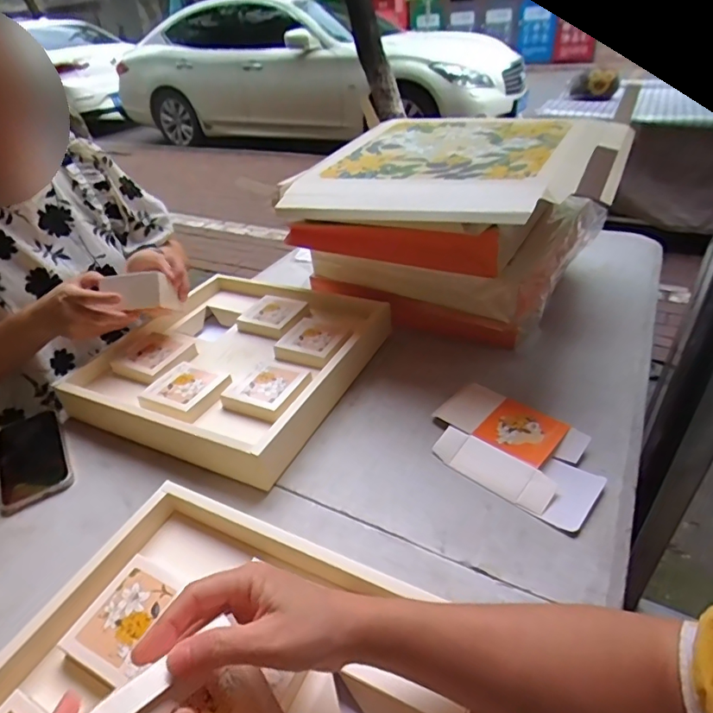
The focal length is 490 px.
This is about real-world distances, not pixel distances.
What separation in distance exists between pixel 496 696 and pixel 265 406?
15.04 inches

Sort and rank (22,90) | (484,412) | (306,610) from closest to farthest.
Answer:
(306,610) → (484,412) → (22,90)

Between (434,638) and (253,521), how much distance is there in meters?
0.209

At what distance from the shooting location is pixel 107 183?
88.2 centimetres

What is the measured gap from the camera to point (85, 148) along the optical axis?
2.841 feet

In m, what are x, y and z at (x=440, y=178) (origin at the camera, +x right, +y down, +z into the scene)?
(0.111, -0.234, 0.638)

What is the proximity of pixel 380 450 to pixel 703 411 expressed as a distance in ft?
1.666

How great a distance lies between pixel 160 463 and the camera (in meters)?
0.599

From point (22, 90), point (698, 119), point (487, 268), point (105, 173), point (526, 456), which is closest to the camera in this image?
point (526, 456)

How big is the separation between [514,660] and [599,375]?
46.6 cm

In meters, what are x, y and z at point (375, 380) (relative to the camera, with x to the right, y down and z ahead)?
(0.027, 0.035, 0.711)

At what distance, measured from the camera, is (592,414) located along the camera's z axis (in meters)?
0.622

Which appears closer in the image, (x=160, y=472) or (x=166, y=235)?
(x=160, y=472)

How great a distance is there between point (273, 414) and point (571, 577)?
35.4 centimetres

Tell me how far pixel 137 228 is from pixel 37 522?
1.850 feet

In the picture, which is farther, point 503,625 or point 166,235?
point 166,235

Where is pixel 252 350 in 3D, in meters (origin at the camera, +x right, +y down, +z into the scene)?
(-0.155, -0.008, 0.724)

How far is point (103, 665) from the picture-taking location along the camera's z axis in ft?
1.213

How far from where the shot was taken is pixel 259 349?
0.724m

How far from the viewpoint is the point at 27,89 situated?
0.758m

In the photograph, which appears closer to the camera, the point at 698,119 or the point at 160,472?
the point at 160,472

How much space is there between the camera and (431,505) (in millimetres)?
521

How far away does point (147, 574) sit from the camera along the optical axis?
42.5cm
